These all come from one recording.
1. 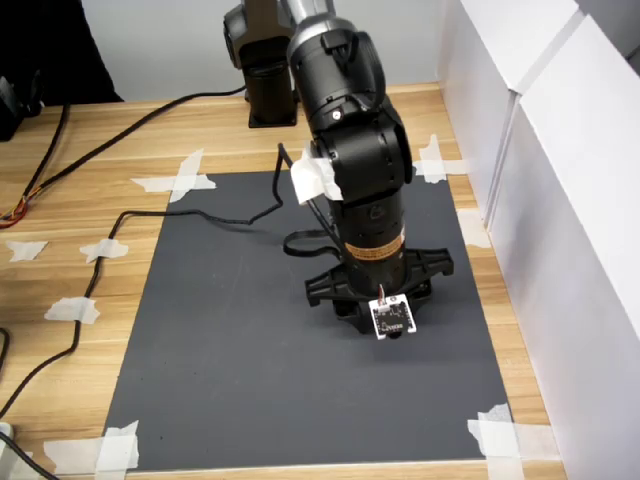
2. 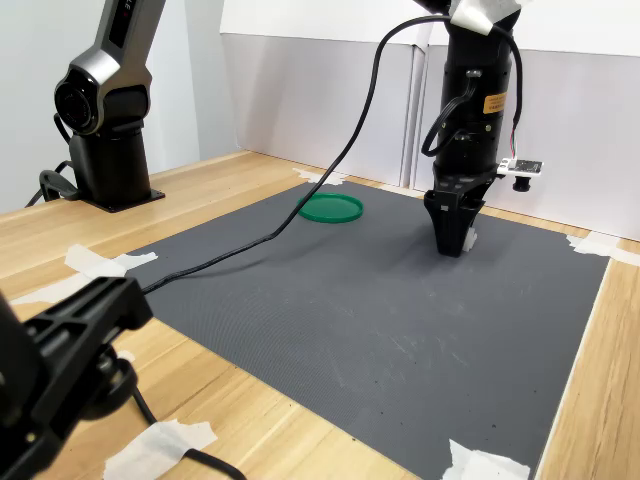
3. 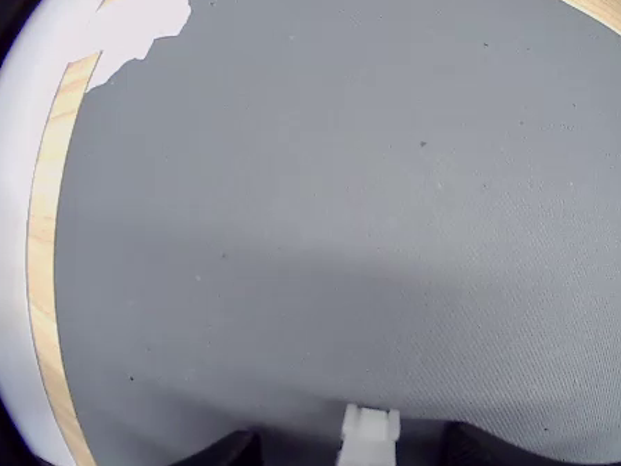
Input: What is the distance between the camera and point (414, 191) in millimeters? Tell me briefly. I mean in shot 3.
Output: 79 mm, roughly.
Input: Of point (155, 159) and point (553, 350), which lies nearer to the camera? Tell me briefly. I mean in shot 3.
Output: Point (553, 350).
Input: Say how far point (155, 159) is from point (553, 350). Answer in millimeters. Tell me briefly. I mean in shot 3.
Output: Approximately 110 mm.
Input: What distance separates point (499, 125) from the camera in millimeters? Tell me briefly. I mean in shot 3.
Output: It's 76 mm away.
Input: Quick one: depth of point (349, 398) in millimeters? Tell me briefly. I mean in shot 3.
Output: Somewhere near 80 mm.
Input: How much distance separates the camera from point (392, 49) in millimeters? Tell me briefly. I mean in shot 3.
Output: It's about 81 mm away.
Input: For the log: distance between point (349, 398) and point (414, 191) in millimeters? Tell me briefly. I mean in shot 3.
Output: Roughly 47 mm in a straight line.
